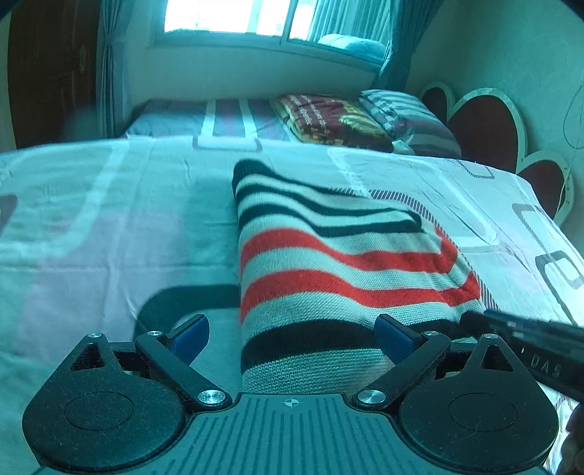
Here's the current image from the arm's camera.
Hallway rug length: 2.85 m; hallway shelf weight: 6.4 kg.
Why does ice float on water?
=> Ice is less dense than liquid water.
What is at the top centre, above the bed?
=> A window.
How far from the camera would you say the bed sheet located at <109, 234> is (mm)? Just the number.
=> 223
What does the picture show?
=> A striped piece of fabric lies bunched up on a pale bed in front of a black gripper, with pillows and a window behind.
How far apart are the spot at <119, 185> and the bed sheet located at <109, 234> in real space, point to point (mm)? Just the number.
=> 87
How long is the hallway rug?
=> The hallway rug is 2.85 m long.
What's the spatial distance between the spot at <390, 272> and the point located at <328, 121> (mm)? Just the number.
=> 1143
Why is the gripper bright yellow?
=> It isn't; it's black.
